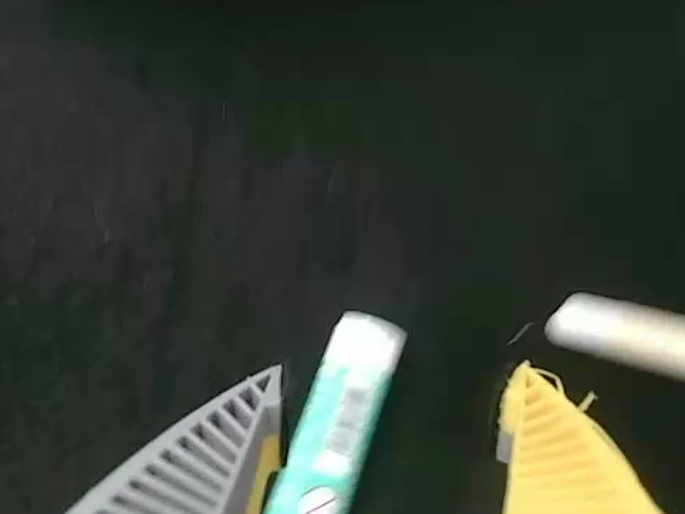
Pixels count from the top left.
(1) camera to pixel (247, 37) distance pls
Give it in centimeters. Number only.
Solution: 23.2
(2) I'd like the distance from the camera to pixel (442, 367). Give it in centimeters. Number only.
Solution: 20.3
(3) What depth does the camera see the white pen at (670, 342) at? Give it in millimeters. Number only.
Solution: 199
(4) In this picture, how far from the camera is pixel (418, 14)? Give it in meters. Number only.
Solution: 0.237
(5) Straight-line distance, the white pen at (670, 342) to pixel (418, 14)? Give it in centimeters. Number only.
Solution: 14.0
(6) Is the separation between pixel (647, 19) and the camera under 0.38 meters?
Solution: yes
